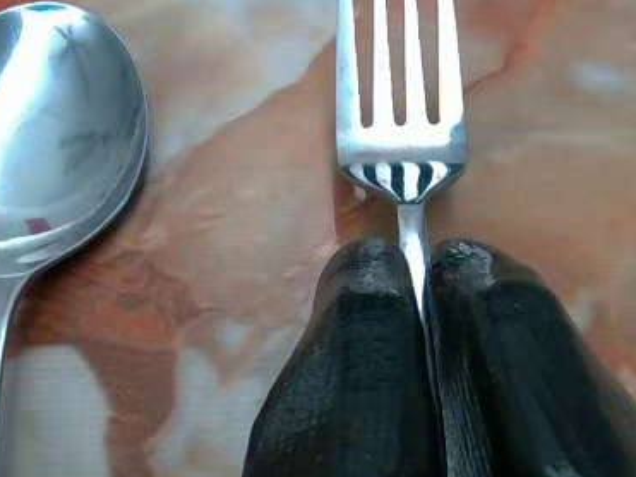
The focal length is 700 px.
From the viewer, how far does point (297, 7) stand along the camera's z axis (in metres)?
0.167

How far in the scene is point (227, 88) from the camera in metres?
0.144

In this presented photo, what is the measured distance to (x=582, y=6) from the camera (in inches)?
6.77

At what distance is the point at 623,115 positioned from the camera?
0.140 m

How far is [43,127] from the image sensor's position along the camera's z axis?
0.136 metres

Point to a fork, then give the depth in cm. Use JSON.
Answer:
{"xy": [402, 148], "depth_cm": 13.7}

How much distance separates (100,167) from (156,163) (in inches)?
0.43

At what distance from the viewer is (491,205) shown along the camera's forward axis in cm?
12.6

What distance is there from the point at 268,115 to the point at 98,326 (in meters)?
0.056

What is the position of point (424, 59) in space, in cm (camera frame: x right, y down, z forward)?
(2.3, -3.9, 15.5)

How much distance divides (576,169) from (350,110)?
1.79 inches

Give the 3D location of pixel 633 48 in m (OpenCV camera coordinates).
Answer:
(0.071, -0.042, 0.158)

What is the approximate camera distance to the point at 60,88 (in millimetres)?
140

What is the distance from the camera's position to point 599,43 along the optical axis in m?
0.159

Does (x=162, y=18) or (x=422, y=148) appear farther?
(x=162, y=18)

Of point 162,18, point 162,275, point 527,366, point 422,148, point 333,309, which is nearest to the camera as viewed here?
point 527,366

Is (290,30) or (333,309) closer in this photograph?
(333,309)
